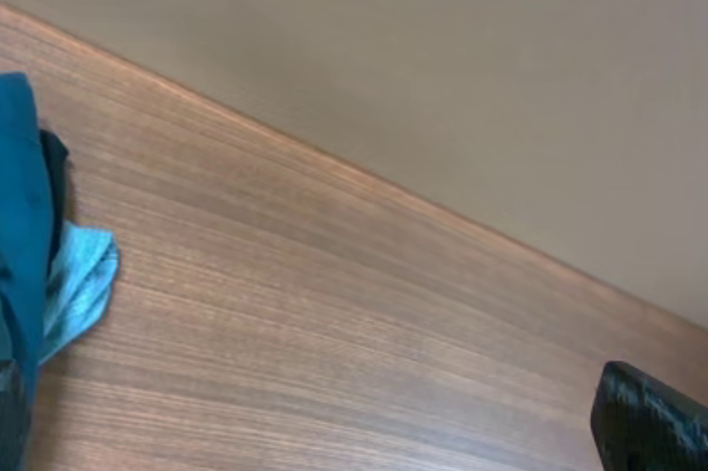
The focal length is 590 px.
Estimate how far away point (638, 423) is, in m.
0.083
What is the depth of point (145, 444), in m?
0.376
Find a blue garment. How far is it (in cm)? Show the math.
Location: (83, 269)
Endpoints: (59, 349), (94, 230)
Apparent size = √((94 - 59)² + (349 - 230)²) = 124 px
Physical size ≈ 7.6 cm
Depth = focal length × physical size / apparent size = 590 × 7.6 / 124 = 36.2 cm
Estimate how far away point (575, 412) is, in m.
0.585
